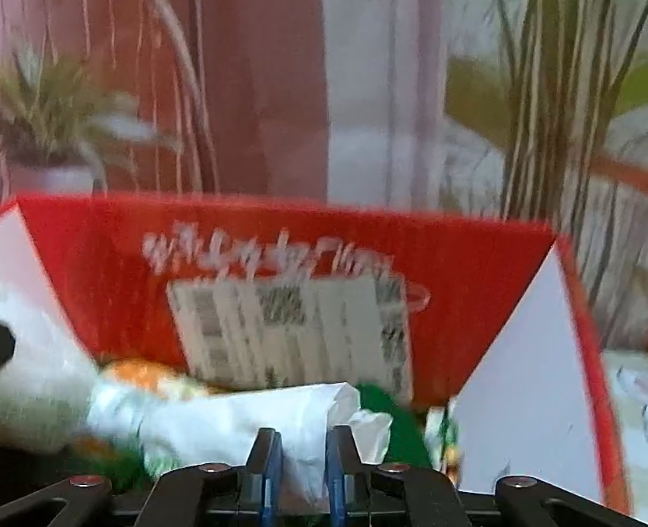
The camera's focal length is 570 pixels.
| pixel 639,296 depth value (centimeters) | 41.3 |
| pixel 354,255 distance from lens (centimeters) | 28.3 |
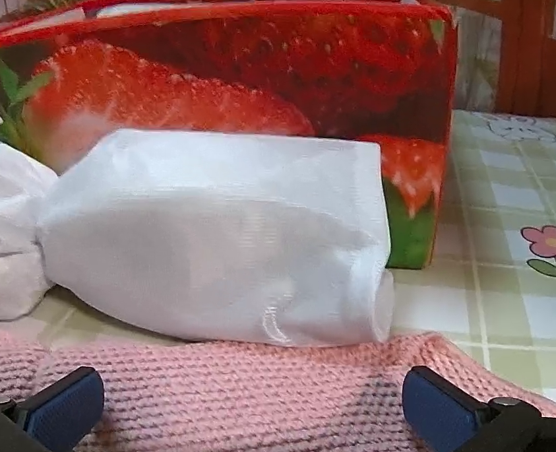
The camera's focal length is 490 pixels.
| pixel 76,414 depth value (centimeters) | 10.8 |
| pixel 378,200 distance from lens (centimeters) | 18.8 |
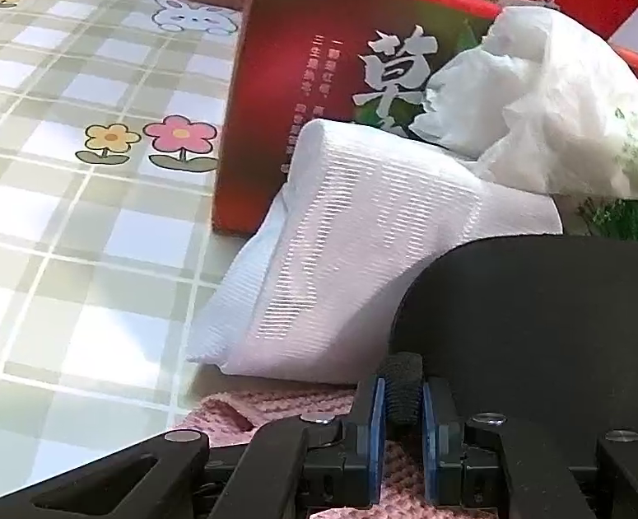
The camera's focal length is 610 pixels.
| pixel 171,443 depth value (centimeters) | 9.2 |
| pixel 598,85 distance from lens (centimeters) | 16.0 |
